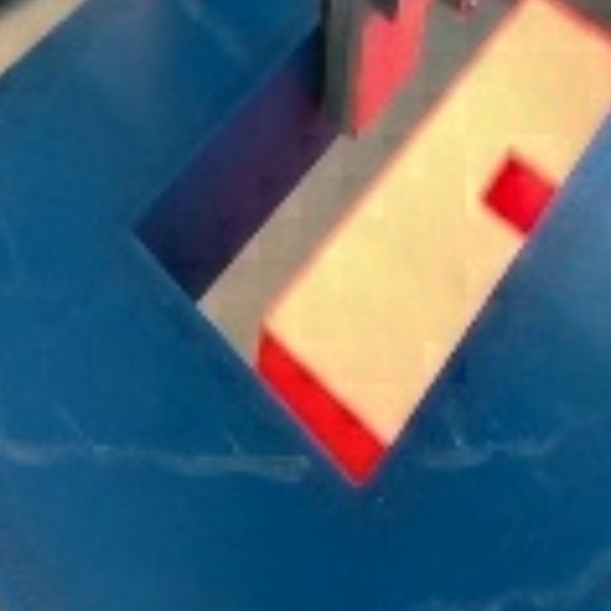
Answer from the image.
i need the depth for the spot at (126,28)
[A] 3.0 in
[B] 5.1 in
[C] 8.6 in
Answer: B
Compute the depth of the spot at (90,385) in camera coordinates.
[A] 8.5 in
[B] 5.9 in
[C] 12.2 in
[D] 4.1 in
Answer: D
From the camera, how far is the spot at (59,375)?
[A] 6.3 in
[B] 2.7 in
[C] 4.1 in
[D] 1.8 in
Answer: C
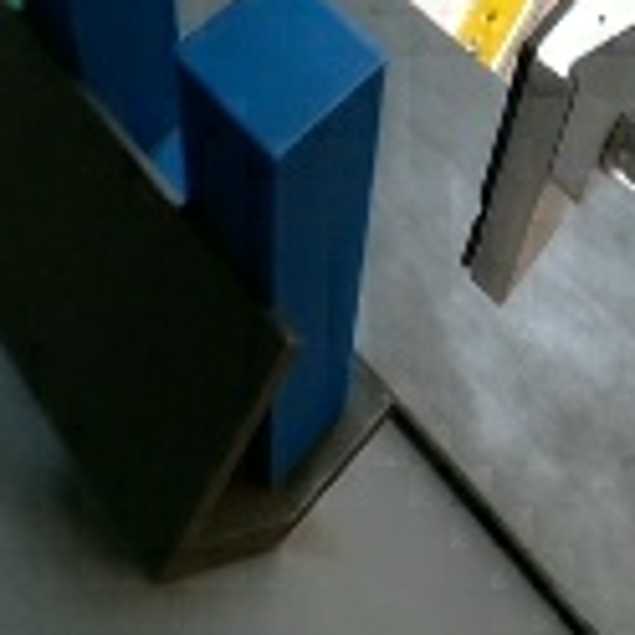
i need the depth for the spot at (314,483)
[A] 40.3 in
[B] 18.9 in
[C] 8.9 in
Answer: C
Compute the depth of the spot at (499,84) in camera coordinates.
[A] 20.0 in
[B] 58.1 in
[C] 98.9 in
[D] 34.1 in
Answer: A
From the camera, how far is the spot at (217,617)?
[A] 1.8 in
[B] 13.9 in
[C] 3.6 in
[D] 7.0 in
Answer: D
